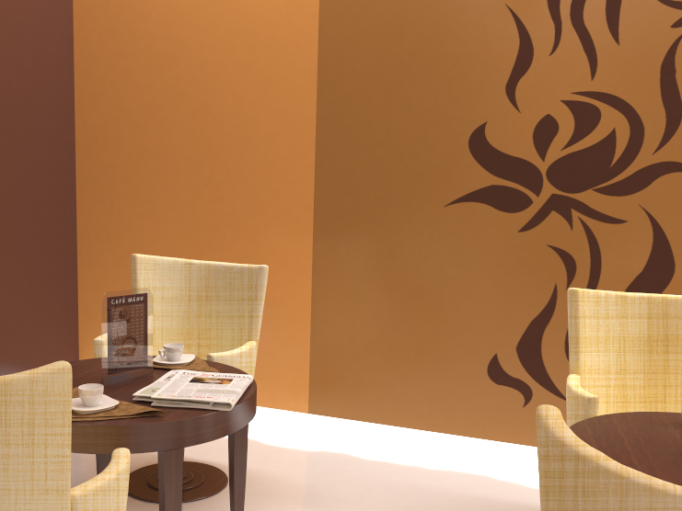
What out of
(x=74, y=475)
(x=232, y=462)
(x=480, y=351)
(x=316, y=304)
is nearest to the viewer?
(x=232, y=462)

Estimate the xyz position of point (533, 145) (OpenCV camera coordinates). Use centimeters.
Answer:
(92, -52, 391)

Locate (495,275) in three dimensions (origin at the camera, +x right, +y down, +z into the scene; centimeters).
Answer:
(77, 10, 404)

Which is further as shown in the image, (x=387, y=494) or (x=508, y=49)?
(x=508, y=49)

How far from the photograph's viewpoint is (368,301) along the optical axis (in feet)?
14.0

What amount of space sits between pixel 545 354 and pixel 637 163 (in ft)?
3.30

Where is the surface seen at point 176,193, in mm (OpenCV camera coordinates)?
(-928, -349, 4614)

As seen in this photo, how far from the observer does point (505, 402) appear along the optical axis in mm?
4082

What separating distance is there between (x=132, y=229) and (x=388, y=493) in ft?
7.09

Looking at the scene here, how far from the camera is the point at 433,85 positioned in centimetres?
405

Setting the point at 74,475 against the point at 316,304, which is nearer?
the point at 74,475

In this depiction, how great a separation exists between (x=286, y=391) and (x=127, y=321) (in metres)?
1.75

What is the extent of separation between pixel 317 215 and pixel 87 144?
1486 mm

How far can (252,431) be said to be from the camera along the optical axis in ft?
14.6

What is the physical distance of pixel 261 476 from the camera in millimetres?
3821

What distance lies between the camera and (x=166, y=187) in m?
4.63

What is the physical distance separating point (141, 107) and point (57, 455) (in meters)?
3.08

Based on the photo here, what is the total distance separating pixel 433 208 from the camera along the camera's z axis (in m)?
4.11

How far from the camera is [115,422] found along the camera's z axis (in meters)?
2.48

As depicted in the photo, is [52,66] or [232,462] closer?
[232,462]

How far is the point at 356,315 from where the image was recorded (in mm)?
4311

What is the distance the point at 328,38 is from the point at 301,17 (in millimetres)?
183

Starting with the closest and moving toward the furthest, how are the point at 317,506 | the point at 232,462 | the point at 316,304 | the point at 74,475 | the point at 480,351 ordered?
the point at 232,462, the point at 317,506, the point at 74,475, the point at 480,351, the point at 316,304
